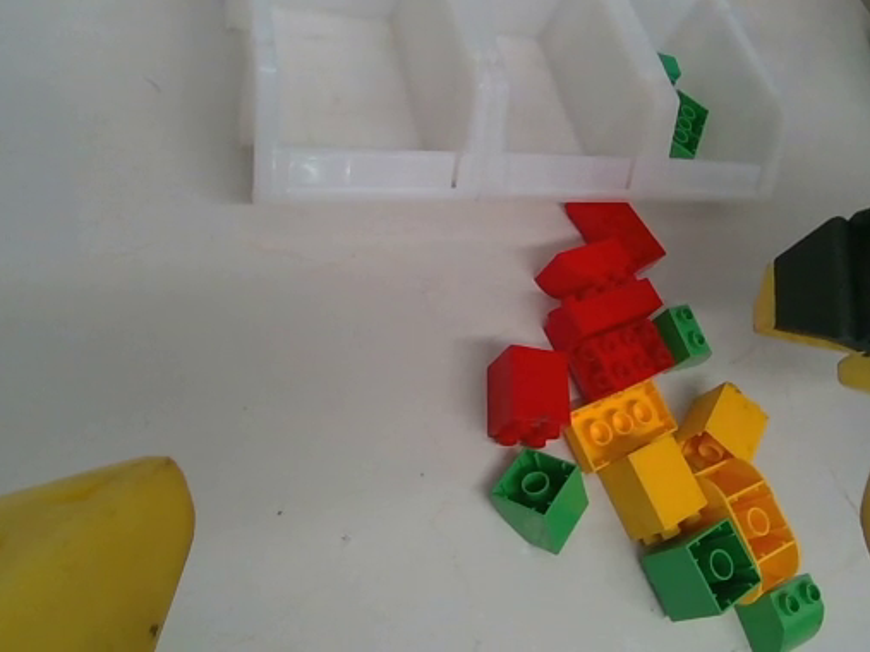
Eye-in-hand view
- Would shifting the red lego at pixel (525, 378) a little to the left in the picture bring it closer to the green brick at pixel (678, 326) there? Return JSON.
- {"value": "no"}
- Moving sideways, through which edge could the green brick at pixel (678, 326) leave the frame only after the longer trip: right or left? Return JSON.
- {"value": "left"}
